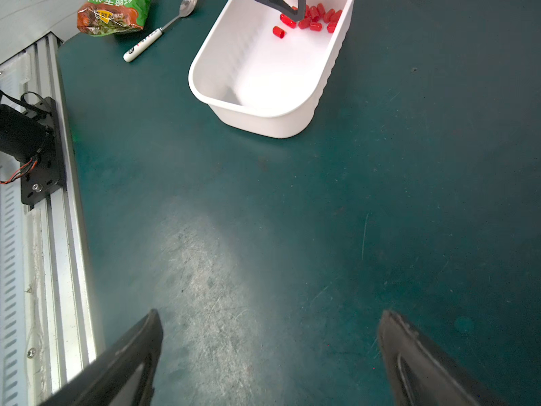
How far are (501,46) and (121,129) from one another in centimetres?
55.8

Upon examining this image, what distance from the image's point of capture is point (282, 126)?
0.883 ft

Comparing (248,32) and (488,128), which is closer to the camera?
(488,128)

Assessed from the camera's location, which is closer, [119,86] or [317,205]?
[317,205]

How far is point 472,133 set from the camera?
0.27 metres

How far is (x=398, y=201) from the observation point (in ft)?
0.84

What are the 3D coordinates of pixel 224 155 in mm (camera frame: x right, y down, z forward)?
(-65, -63, 318)

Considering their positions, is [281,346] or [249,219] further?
[249,219]

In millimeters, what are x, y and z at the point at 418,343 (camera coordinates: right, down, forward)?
(47, 41, 74)

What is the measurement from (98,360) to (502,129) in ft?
1.27

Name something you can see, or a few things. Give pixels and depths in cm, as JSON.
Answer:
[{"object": "white handle", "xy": [154, 36], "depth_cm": 42.7}, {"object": "sleeves", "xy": [314, 19], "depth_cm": 35.1}, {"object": "box wall", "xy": [266, 122], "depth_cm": 26.6}]

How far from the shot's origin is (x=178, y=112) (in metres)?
0.36

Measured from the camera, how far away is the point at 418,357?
0.07 metres

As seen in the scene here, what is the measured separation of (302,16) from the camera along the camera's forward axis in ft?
0.94

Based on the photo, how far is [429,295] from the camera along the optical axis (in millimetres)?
222

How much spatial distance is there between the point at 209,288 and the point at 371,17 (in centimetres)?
43.5

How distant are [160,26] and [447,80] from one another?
51.2 centimetres

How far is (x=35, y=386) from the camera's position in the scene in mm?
260
